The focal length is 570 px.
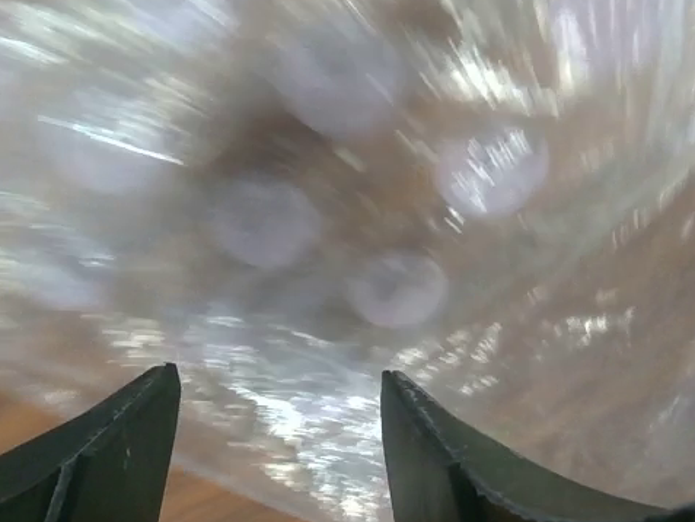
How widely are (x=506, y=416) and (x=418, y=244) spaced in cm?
6.9

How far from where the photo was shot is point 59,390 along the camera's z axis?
18.1 cm

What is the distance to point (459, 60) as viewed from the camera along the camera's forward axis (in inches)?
5.14

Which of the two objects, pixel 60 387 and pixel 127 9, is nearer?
pixel 127 9

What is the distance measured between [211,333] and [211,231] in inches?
1.36

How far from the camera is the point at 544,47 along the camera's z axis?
0.129 meters

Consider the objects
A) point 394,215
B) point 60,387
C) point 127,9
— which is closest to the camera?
point 127,9

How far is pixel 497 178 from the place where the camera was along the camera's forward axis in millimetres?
144

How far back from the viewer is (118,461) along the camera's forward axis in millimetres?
96

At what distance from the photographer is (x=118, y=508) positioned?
96 mm

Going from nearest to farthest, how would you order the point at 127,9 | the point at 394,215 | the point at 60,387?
the point at 127,9, the point at 394,215, the point at 60,387

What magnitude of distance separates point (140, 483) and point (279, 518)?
11.8 centimetres

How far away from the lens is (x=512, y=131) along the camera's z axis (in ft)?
0.454

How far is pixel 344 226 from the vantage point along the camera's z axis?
151 millimetres

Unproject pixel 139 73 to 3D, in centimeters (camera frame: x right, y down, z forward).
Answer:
(-4.9, -4.4, 13.1)

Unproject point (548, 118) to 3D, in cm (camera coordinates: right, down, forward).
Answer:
(4.7, -3.3, 13.7)

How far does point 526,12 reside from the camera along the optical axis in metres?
0.126

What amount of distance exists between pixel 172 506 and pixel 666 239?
0.189 meters

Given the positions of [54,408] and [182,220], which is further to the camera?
[54,408]

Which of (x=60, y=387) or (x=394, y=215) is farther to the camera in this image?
(x=60, y=387)

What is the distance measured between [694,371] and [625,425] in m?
0.027

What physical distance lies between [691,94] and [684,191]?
24 millimetres

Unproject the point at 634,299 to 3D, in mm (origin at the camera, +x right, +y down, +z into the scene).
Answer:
(79, 11, 161)
